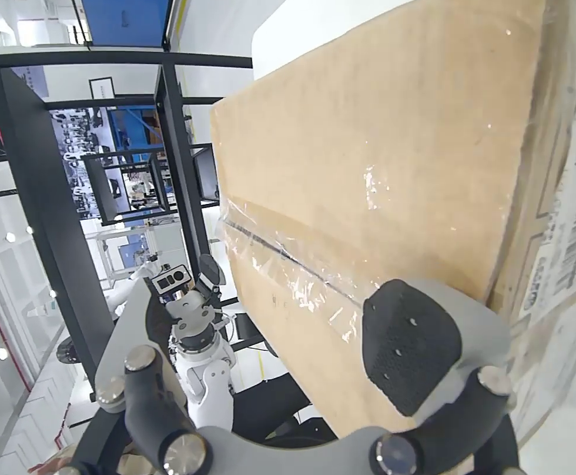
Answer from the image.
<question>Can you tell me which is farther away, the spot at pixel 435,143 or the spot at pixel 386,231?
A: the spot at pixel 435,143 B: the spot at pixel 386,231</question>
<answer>B: the spot at pixel 386,231</answer>
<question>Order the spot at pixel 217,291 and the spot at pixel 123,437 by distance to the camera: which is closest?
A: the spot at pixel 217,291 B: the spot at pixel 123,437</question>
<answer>B: the spot at pixel 123,437</answer>
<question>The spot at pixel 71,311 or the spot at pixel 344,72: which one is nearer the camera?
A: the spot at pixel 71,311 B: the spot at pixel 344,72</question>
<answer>B: the spot at pixel 344,72</answer>
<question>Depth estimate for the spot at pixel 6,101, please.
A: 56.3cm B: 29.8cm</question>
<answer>A: 56.3cm</answer>
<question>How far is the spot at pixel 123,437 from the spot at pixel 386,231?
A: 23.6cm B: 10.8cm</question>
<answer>B: 10.8cm</answer>
